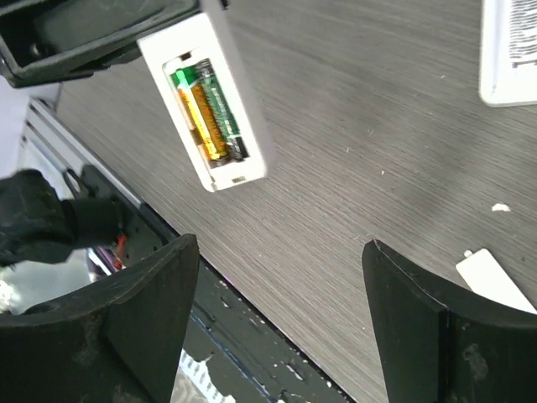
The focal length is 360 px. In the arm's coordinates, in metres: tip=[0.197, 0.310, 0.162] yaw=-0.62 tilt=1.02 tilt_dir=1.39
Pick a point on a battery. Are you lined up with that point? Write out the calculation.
Battery: pixel (185, 77)
Going straight down, the gripper lands at: (394, 225)
Gap right in the image ≈ -0.038 m
Gap up in the image ≈ 0.070 m
Image right, in the arm's axes = (cos(yaw), sin(yaw)) = (cos(-0.62), sin(-0.62)) = (0.814, -0.581)
Image up, in the arm's axes = (-sin(yaw), cos(yaw)) = (0.581, 0.814)
Move = gap right × image right + gap up × image up = -0.038 × (0.814, -0.581) + 0.070 × (0.581, 0.814) = (0.010, 0.079) m
Goal = tip + move = (0.197, 0.310) + (0.010, 0.079) = (0.207, 0.389) m
Distance to move = √(0.010² + 0.079²) = 0.080 m
Lined up (within 0.02 m)? 0.080 ≥ 0.02, so no
